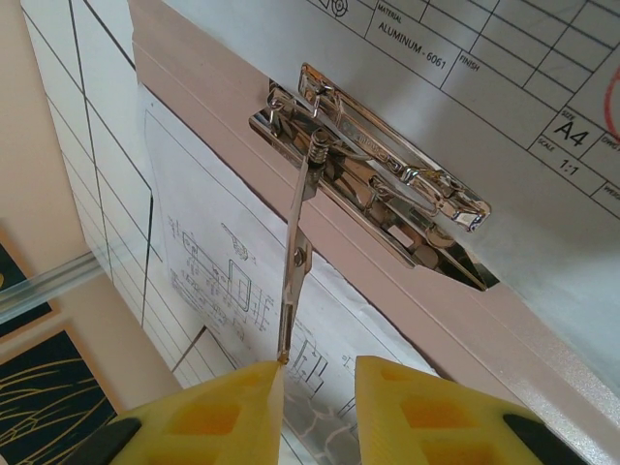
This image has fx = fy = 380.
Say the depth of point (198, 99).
About 175 mm from the camera.
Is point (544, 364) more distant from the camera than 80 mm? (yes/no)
Yes.
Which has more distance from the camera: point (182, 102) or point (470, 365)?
point (182, 102)
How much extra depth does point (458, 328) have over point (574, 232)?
By about 39 mm.
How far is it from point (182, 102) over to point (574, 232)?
About 173 mm, straight-line.
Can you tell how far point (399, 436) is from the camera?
Somewhere near 58 mm.
